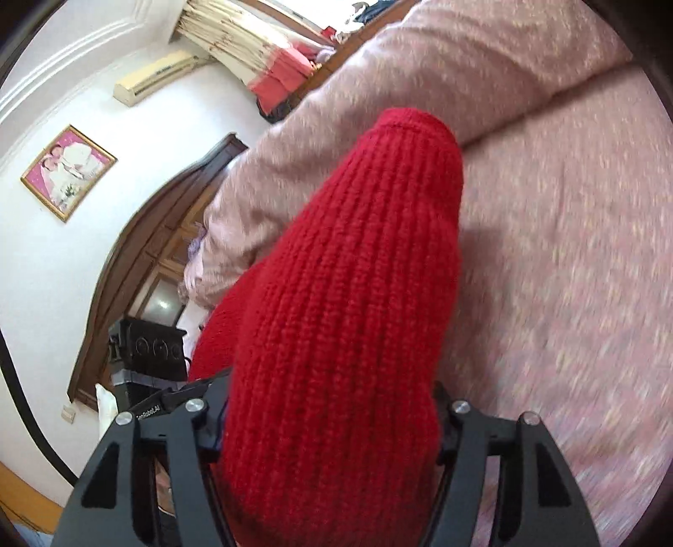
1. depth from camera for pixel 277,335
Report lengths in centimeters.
7.2
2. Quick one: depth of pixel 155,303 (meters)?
1.146
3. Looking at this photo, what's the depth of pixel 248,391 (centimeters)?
6.8
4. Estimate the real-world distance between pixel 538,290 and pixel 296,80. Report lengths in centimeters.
232.4
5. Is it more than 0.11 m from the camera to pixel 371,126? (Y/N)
Y
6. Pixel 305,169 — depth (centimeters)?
29.7
